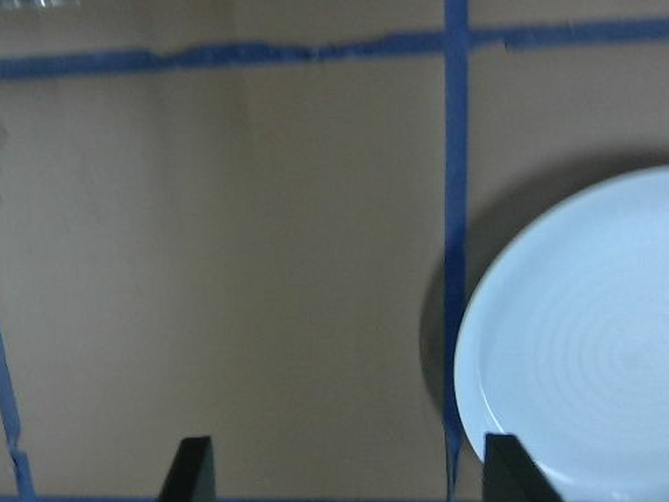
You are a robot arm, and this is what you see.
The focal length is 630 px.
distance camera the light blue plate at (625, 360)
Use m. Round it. ~0.33 m
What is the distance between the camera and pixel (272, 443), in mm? ~353 mm
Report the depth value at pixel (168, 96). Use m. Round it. ~0.29 m
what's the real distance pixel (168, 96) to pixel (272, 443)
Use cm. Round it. ~19 cm
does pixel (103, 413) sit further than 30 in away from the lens no
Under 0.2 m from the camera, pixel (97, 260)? no
